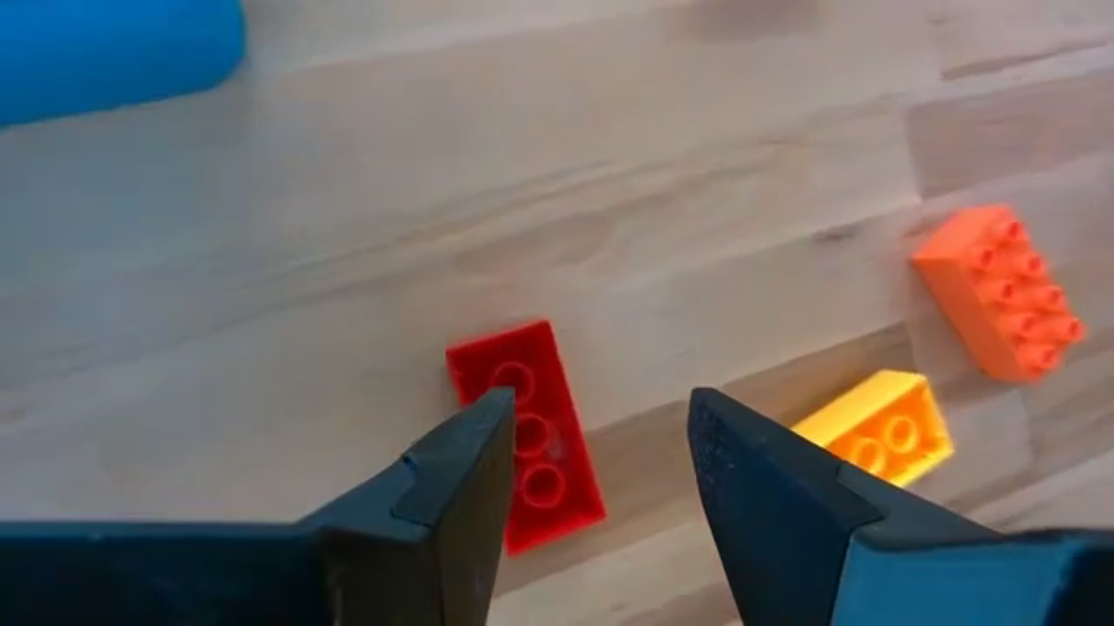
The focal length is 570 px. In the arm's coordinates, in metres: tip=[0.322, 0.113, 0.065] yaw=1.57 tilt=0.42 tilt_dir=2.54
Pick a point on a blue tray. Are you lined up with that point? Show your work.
Blue tray: at (98, 54)
Spot straight below the gripper: (544, 379)
Error right in the image ≈ -0.104 m
Error up in the image ≈ 0.077 m
Image right, in the arm's axes = (cos(yaw), sin(yaw)) = (cos(1.57), sin(1.57)) = (0.001, 1.000)
Image up, in the arm's axes = (-sin(yaw), cos(yaw)) = (-1.000, 0.001)
Move = error right · image right + error up · image up = -0.104 · (0.001, 1.000) + 0.077 · (-1.000, 0.001) = (-0.077, -0.104) m
Goal = tip + move = (0.322, 0.113) + (-0.077, -0.104) = (0.245, 0.009) m
Length of the move = √((-0.077)² + (-0.104)²) = 0.129 m
Lined up (within 0.02 m)? 0.129 ≥ 0.02, so no
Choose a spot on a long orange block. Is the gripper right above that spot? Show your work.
Long orange block: at (980, 263)
Spot straight below the gripper: (544, 379)
Error right in the image ≈ 0.162 m
Error up in the image ≈ 0.037 m
Image right, in the arm's axes = (cos(yaw), sin(yaw)) = (cos(1.57), sin(1.57)) = (0.001, 1.000)
Image up, in the arm's axes = (-sin(yaw), cos(yaw)) = (-1.000, 0.001)
Move = error right · image right + error up · image up = 0.162 · (0.001, 1.000) + 0.037 · (-1.000, 0.001) = (-0.037, 0.162) m
Goal = tip + move = (0.322, 0.113) + (-0.037, 0.162) = (0.285, 0.275) m
Length of the move = √((-0.037)² + 0.162²) = 0.166 m
Lined up (within 0.02 m)? 0.166 ≥ 0.02, so no
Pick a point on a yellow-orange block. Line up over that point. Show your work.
Yellow-orange block: at (879, 426)
Spot straight below the gripper: (544, 379)
Error right in the image ≈ 0.122 m
Error up in the image ≈ -0.021 m
Image right, in the arm's axes = (cos(yaw), sin(yaw)) = (cos(1.57), sin(1.57)) = (0.001, 1.000)
Image up, in the arm's axes = (-sin(yaw), cos(yaw)) = (-1.000, 0.001)
Move = error right · image right + error up · image up = 0.122 · (0.001, 1.000) + (-0.021) · (-1.000, 0.001) = (0.021, 0.122) m
Goal = tip + move = (0.322, 0.113) + (0.021, 0.122) = (0.343, 0.235) m
Length of the move = √(0.021² + 0.122²) = 0.124 m
Lined up before the move (within 0.02 m)? 0.124 ≥ 0.02, so no
